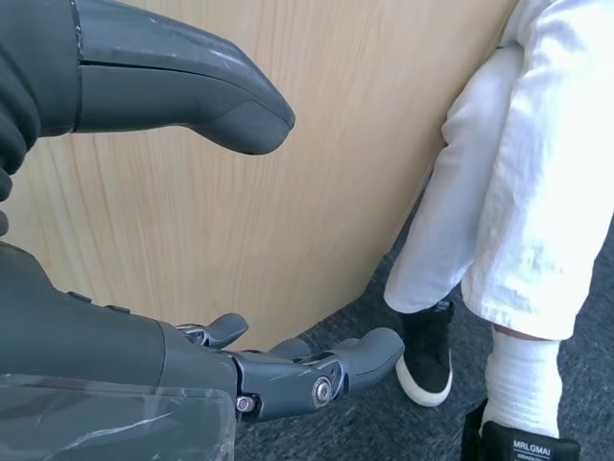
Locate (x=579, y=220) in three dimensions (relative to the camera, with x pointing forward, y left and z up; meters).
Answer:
(0.452, -0.292, 0.011)

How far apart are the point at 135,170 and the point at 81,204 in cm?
4.5

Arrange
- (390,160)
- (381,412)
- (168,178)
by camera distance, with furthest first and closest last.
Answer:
(381,412)
(390,160)
(168,178)

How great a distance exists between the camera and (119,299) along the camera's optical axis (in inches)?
15.20

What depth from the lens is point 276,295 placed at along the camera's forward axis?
0.655 meters

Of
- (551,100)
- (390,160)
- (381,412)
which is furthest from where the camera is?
(381,412)

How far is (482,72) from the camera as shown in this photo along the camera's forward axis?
561 mm

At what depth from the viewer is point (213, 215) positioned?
15.82 inches

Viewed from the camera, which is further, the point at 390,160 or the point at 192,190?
the point at 390,160

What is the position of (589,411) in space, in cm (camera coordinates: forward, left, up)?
(92.8, -62.6, -40.1)

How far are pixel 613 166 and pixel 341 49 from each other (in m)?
0.321

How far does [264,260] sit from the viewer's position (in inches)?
21.37

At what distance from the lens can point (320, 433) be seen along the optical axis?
2.618ft

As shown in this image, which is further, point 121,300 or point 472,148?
point 472,148

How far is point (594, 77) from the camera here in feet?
1.429

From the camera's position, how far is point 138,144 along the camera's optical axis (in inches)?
11.30

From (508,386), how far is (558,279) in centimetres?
13.7

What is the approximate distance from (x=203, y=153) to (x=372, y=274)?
2.559 ft

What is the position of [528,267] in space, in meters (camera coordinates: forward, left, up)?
(0.467, -0.245, -0.041)

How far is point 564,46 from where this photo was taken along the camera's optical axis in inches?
17.53

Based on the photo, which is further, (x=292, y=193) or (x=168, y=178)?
(x=292, y=193)

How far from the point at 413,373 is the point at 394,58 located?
0.653m

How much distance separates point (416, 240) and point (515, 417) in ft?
1.055
